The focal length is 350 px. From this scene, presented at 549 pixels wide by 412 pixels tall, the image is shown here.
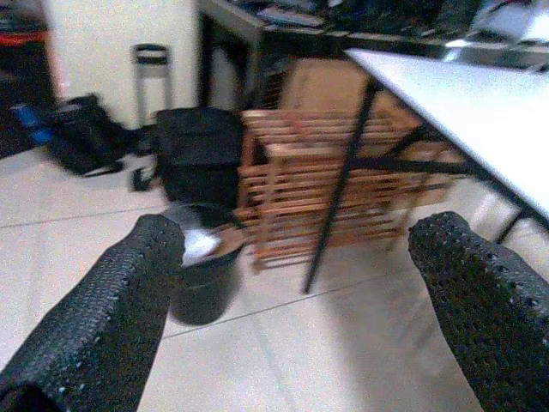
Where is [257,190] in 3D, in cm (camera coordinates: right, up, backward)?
(-4.6, 3.2, -94.1)

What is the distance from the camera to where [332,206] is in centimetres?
81.1

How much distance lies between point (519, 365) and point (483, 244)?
0.025 m

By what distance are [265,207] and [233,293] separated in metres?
0.269

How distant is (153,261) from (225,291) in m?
0.818

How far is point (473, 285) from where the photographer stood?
74 millimetres

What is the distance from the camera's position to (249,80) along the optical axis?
0.991 meters

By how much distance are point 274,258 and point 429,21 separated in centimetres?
82.7

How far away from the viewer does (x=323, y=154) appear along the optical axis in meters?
0.826

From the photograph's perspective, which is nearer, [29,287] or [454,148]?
[454,148]

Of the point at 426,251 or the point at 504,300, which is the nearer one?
the point at 504,300

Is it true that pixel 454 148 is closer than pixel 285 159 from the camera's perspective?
Yes

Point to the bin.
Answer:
(201, 280)

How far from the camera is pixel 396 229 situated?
1.085 m

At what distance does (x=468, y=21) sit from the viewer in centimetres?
101.1

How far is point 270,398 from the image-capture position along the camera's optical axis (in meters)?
0.767

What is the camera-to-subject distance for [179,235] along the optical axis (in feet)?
0.308

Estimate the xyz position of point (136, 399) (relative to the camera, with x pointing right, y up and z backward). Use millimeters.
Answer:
(-28, -40, -69)
